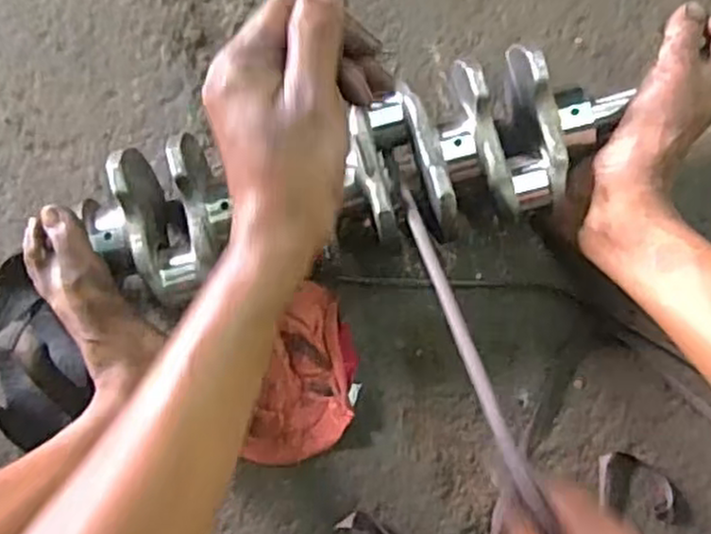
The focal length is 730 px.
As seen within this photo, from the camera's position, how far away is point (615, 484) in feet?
2.256

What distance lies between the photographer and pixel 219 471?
1.080 feet

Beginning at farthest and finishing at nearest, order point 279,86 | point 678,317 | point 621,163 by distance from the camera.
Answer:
point 621,163 → point 678,317 → point 279,86

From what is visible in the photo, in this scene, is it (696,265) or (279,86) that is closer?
(279,86)

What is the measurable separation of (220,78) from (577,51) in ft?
1.719

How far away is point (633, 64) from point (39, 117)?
0.615m

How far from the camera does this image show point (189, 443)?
31.6 cm

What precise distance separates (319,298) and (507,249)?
7.59 inches

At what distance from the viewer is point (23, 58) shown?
0.778 m

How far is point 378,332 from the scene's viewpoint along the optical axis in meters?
0.727

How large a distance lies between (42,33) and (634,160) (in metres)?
0.610

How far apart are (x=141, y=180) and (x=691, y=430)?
560 millimetres

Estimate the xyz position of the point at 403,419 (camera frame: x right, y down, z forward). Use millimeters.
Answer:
(47, 148, 714)

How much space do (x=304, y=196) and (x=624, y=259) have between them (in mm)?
376

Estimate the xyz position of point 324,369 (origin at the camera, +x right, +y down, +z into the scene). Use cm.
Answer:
(-3.0, 9.7, 69.8)

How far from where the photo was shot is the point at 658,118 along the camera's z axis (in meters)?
0.615

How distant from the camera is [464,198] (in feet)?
2.399

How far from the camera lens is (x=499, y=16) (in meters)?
0.754

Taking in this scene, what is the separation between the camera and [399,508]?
2.290 ft

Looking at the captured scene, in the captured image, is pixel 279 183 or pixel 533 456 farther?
pixel 533 456

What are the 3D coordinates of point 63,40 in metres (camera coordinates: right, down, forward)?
(-0.308, -0.239, 0.775)

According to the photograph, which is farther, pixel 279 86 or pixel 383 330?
pixel 383 330

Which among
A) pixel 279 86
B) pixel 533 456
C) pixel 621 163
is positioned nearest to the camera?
pixel 279 86
